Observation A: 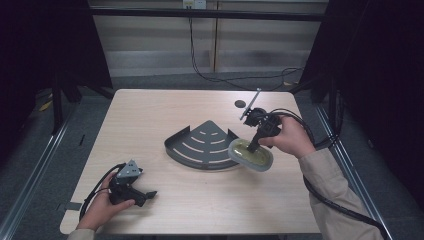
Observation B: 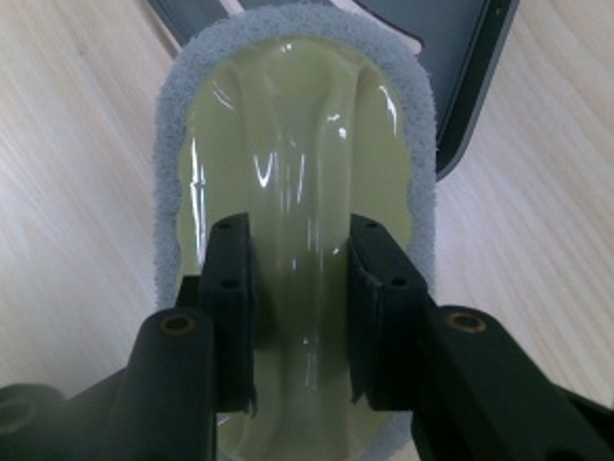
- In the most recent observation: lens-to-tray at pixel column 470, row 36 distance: 227 millimeters
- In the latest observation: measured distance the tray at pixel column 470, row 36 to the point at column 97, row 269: 223 millimeters
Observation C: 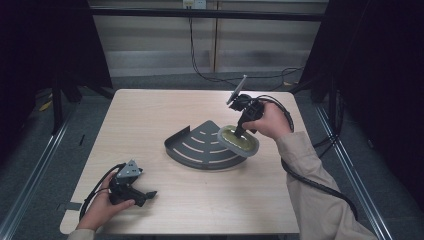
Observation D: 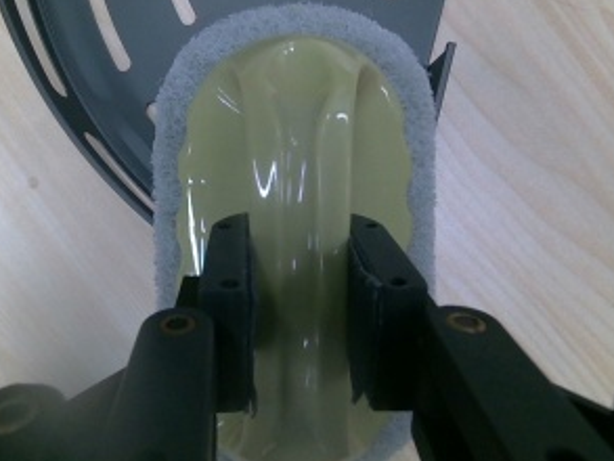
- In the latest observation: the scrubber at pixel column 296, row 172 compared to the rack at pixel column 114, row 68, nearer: The scrubber
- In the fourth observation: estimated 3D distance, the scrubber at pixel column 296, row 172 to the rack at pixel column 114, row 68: 179 millimeters
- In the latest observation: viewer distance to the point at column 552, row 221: 239 millimeters
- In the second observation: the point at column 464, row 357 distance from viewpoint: 66 millimeters
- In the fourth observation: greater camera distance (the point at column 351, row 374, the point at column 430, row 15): The point at column 430, row 15
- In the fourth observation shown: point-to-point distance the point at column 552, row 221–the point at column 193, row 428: 232 millimeters
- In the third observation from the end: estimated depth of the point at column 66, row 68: 222 millimeters
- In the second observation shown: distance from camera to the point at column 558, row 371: 252 millimeters
